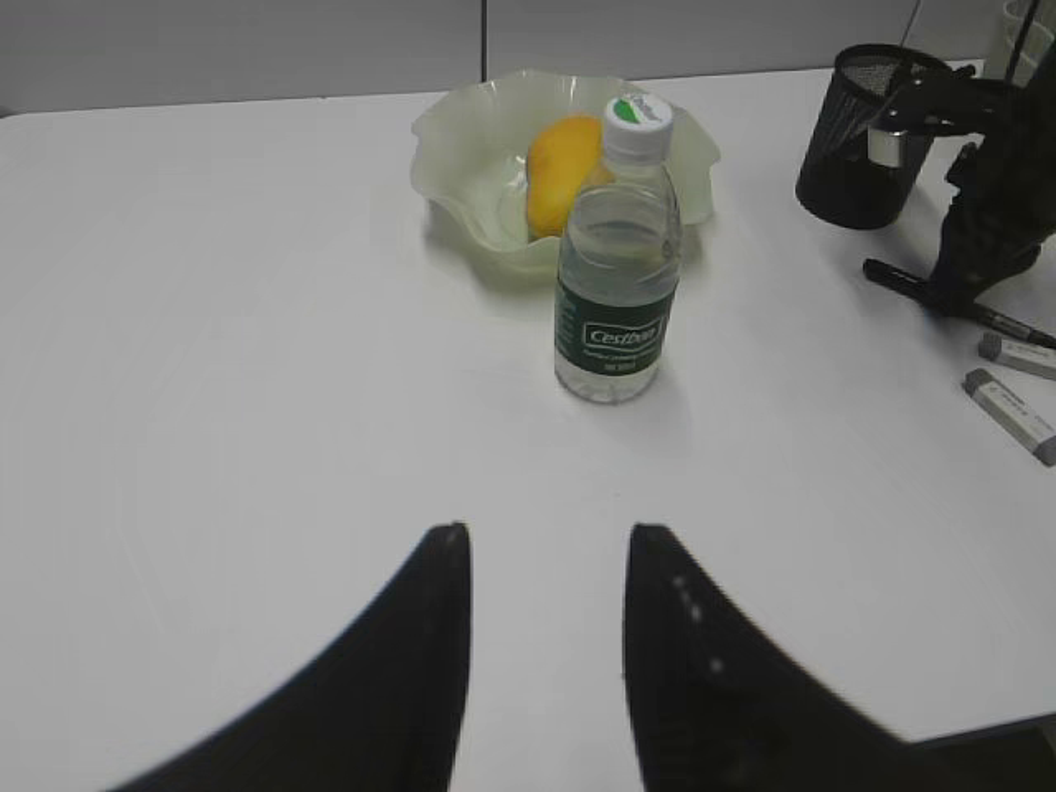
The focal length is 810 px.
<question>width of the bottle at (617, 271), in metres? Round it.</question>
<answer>Something like 0.06 m.</answer>
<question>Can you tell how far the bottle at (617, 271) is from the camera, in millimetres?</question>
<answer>Depth: 398 mm.</answer>
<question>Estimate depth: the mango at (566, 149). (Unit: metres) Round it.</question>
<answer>About 0.55 m.</answer>
